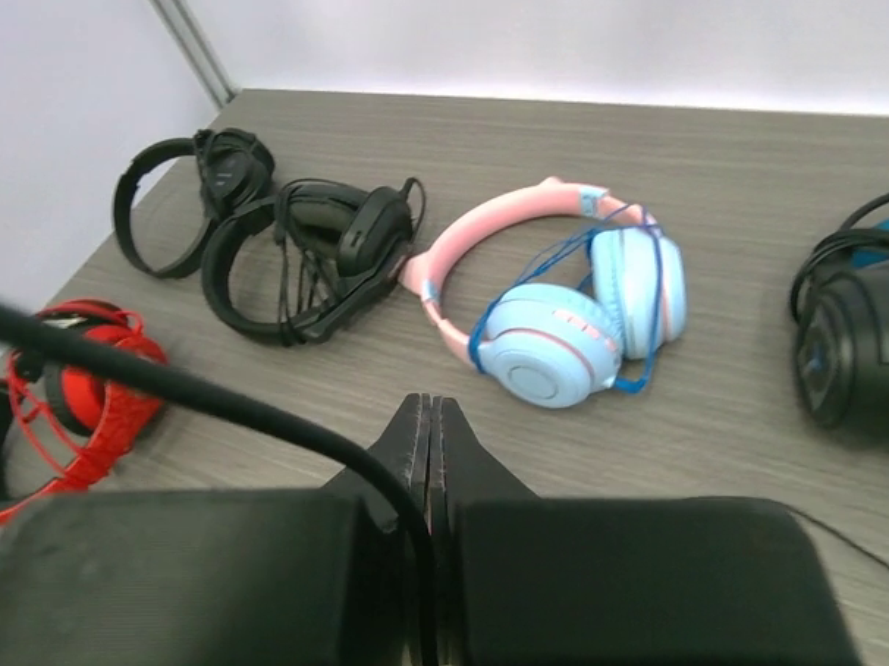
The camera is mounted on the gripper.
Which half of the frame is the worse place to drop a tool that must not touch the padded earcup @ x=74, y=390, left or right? left
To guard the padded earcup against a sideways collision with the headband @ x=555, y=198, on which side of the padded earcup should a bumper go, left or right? right
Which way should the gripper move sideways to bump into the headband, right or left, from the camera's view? right
